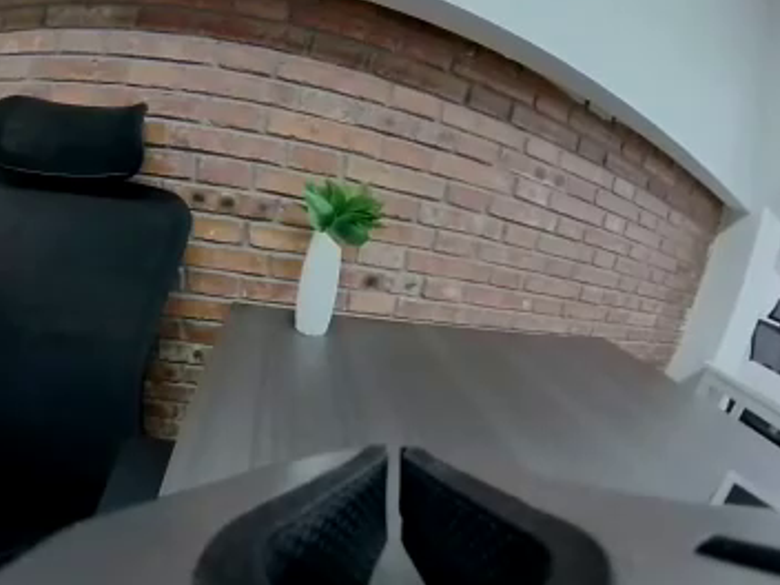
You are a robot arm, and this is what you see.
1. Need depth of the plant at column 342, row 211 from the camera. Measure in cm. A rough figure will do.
58 centimeters from the camera.
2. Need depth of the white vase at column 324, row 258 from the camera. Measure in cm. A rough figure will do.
60 centimeters from the camera.
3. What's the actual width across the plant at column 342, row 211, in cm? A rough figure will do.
Maybe 13 centimeters.
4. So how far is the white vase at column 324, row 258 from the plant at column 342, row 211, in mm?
About 91 millimeters, straight-line.
